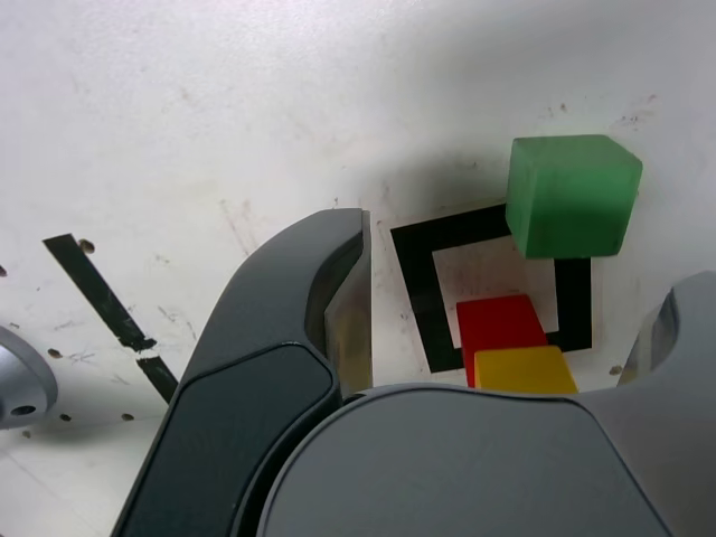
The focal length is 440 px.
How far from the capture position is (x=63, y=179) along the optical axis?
22.0cm

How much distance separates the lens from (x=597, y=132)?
18.9cm

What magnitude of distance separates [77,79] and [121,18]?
3.6 cm

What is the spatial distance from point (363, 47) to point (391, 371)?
0.592ft

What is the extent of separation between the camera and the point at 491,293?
23.2cm

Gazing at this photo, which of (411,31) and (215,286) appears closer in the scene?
(411,31)

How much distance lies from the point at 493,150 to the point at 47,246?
242mm

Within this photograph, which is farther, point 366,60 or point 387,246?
point 387,246

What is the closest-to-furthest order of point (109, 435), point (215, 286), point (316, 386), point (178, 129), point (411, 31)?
point (316, 386) → point (411, 31) → point (178, 129) → point (215, 286) → point (109, 435)

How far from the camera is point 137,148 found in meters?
0.21

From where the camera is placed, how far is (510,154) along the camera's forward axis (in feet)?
0.65

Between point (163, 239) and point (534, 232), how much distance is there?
0.19m

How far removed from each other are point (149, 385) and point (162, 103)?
191 millimetres

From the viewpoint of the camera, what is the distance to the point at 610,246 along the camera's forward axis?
0.17 metres

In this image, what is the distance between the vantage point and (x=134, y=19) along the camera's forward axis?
0.18m

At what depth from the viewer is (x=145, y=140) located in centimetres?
20.7

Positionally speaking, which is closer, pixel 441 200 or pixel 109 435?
pixel 441 200

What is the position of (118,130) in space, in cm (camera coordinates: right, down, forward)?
(-11.2, -6.5, 20.4)

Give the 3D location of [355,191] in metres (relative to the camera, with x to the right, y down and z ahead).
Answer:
(0.000, -0.038, 0.215)

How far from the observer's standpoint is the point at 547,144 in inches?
6.89

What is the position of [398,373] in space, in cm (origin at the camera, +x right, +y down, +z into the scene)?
(2.7, 6.4, 26.9)

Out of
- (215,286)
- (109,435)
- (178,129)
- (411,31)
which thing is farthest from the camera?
(109,435)

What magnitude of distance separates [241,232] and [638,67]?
19.4cm
